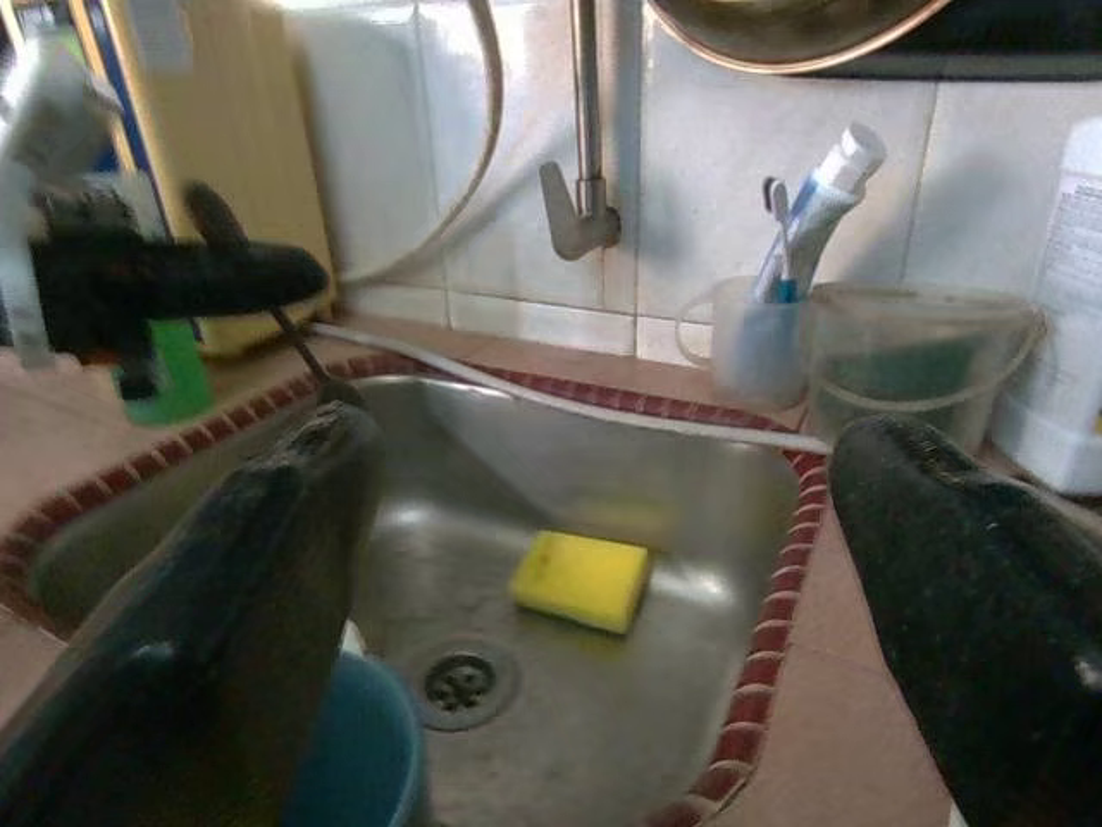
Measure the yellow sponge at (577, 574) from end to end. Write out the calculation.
Real size ≈ 9.7 cm
Edges: (524, 559), (640, 593)
Size in the image = √((640 - 524)² + (593 - 559)²) = 121 px
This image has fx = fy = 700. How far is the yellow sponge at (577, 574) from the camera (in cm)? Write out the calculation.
Distance from the camera = focal length × real size / size in the image = 700 × 9.7 / 121 = 56.1 cm
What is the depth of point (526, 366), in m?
0.591
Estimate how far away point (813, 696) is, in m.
0.276
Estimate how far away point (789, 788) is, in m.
0.241
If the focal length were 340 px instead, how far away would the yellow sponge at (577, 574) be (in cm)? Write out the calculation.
Distance from the camera = focal length × real size / size in the image = 340 × 9.7 / 121 = 27.3 cm
